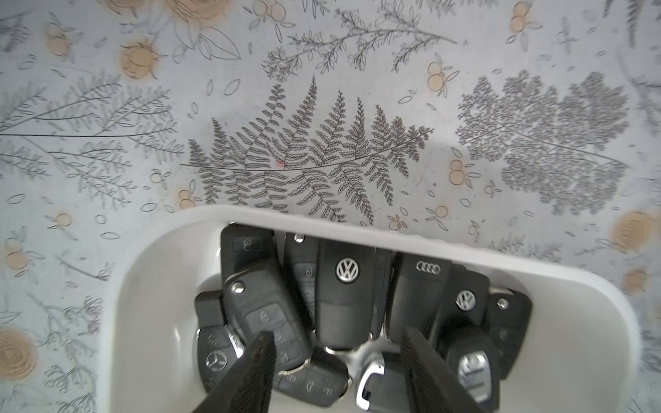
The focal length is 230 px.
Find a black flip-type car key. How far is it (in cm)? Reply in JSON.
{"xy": [508, 304], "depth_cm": 15.3}
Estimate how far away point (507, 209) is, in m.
0.164
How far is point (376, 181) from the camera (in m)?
0.157
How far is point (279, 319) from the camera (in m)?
0.133
